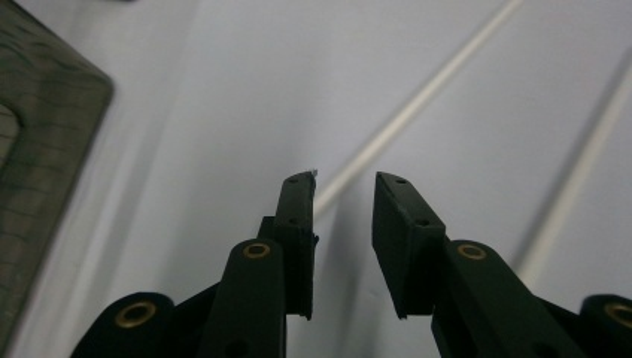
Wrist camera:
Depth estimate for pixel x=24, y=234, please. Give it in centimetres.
around 12.6 centimeters
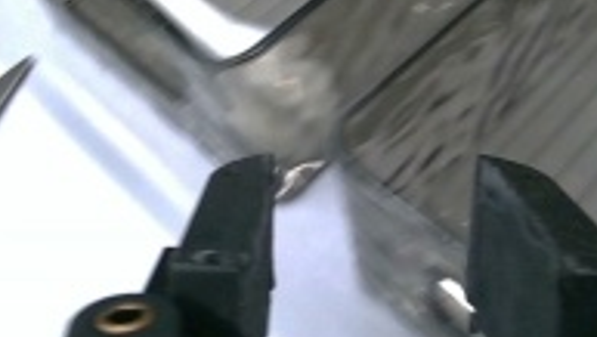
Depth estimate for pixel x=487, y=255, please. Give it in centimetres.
around 9.7 centimeters
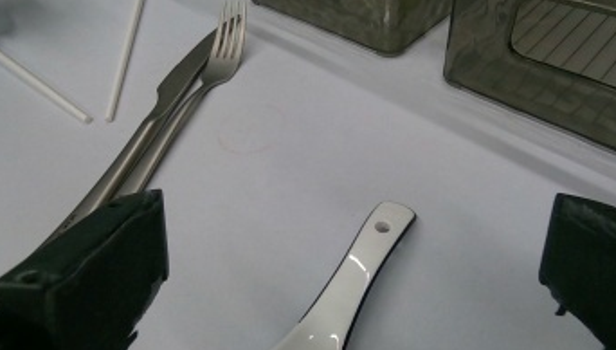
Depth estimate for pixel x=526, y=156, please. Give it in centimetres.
around 18.3 centimeters
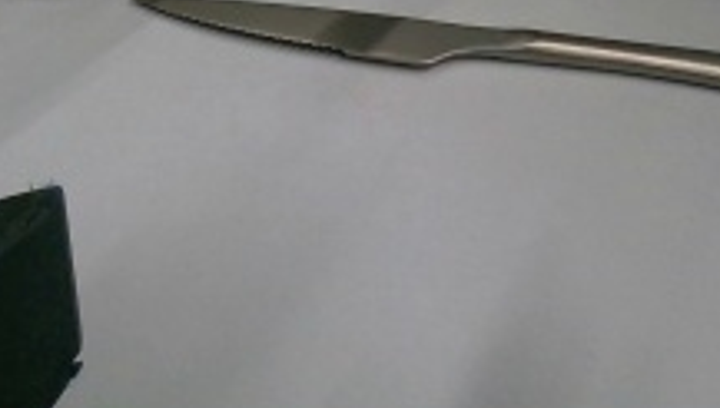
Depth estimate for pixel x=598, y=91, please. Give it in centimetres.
around 22.7 centimeters
